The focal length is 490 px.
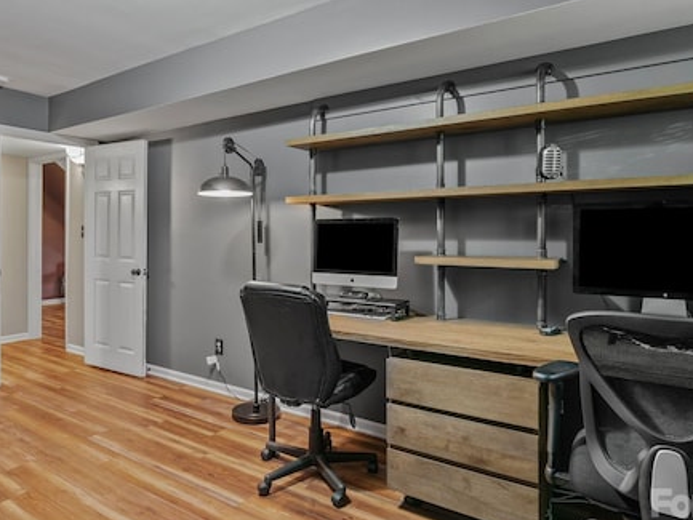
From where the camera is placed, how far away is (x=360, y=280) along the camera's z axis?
2.85 meters

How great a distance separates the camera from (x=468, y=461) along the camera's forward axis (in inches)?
82.5

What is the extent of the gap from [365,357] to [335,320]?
0.58 metres

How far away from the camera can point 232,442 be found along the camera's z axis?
9.55ft

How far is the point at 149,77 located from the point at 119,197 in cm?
130

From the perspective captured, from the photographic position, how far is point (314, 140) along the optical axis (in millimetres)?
2939

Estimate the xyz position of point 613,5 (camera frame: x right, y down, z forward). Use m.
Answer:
(1.05, -1.01, 2.02)

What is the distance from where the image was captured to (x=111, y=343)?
4.28 metres

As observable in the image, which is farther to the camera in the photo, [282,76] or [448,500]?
[282,76]

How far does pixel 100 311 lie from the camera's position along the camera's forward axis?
433 cm

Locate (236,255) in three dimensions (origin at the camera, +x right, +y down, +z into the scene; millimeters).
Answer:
(-851, -40, 3702)

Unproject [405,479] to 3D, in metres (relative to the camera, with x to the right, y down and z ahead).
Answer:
(0.25, 0.96, 2.25)

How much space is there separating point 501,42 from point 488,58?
0.22m

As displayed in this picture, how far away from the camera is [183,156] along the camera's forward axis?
3986 mm

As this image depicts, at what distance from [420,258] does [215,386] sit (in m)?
2.06

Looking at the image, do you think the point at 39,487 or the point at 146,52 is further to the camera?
the point at 146,52

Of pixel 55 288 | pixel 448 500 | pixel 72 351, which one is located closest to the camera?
pixel 448 500

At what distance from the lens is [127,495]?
2291 mm

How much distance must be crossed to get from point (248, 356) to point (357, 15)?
2402 mm

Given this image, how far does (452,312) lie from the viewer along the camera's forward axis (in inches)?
112

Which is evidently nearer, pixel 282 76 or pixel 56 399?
pixel 282 76

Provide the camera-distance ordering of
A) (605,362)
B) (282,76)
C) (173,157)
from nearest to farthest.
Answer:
(605,362), (282,76), (173,157)

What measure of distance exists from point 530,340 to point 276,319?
3.69 ft
